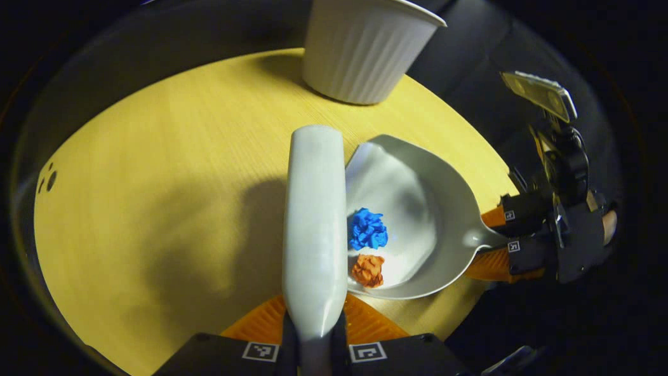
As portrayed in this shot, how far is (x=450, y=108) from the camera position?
38.3cm

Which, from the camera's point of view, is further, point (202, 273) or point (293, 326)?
point (202, 273)

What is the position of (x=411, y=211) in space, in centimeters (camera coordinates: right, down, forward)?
(8.9, 2.9, 22.1)

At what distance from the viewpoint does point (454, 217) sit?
21.3cm

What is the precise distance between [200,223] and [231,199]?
4.3cm

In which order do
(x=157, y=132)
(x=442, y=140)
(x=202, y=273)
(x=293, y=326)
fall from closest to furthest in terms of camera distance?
(x=293, y=326)
(x=202, y=273)
(x=157, y=132)
(x=442, y=140)

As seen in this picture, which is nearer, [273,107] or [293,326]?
[293,326]

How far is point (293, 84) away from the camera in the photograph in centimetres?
30.4

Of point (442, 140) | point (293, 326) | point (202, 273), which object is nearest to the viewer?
point (293, 326)

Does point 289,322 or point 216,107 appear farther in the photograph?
point 216,107

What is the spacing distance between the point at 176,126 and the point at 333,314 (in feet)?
1.011

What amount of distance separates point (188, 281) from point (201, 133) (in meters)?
0.203

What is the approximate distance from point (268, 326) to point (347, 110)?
322 mm

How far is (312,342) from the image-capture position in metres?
0.082

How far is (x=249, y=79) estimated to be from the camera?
0.961 feet

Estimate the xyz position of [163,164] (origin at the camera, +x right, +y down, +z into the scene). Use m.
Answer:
(-0.203, -0.037, 0.181)

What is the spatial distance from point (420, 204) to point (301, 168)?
0.526 ft

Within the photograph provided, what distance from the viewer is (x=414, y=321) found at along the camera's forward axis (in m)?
0.156

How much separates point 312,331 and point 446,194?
0.218 meters

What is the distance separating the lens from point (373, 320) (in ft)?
0.302

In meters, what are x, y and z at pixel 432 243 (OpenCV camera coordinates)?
(0.115, 0.069, 0.207)

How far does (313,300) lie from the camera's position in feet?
0.310

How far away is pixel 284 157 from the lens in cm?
22.7
